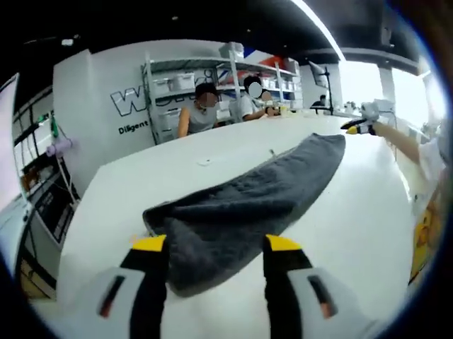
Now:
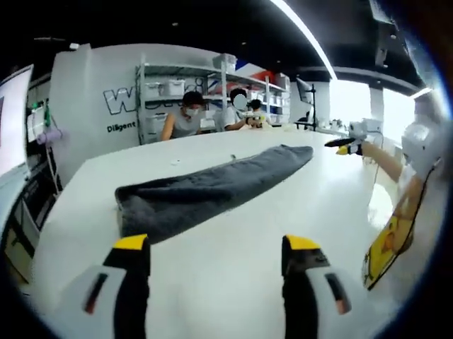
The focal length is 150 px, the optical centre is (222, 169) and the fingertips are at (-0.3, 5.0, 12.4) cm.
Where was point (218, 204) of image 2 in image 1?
[283, 220]
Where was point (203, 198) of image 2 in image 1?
[262, 215]
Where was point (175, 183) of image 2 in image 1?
[219, 193]
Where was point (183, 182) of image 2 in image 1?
[228, 191]
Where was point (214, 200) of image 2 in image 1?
[276, 216]
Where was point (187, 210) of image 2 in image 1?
[248, 234]
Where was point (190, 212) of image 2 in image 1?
[253, 236]
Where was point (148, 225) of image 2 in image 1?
[202, 264]
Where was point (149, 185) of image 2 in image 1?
[188, 200]
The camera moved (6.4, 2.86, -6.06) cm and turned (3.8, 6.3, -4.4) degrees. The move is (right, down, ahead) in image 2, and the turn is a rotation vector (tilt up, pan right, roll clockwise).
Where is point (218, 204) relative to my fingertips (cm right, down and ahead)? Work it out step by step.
In image 1: (283, 220)
Lens distortion: too large to triangulate
Depth ≈ 25.3 cm
Right of the camera ≈ -0.8 cm
Down from the camera ≈ 6.0 cm
Offset = (right, down, depth) - fingertips = (-0.8, 6.0, 25.3) - (-0.3, 5.0, 12.4) = (-0.5, 1.0, 12.9) cm
Between the fingers? no
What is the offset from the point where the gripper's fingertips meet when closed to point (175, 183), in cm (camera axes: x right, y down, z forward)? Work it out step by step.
In image 1: (219, 193)
Lens distortion: small
Corrected for the turn = (219, 193) rotated by (-3.8, -6.3, 4.4) degrees = (200, 203)
Shift in x = 200 - 175 = 25 px
Pixels from centre = 200 - 222 = -22 px
Depth = (focal length * move right - pixels from centre * move ahead) / shift = (150 * 6.4 - (-22) * (-6.06)) / 25 = (960 - 133.32) / 25 = 826.68 / 25 = 33.1 cm
Right of the camera ≈ -10.7 cm
Down from the camera ≈ 3.2 cm
Offset = (right, down, depth) - fingertips = (-10.7, 3.2, 33.1) - (-0.3, 5.0, 12.4) = (-10.4, -1.8, 20.7) cm
Between the fingers? no
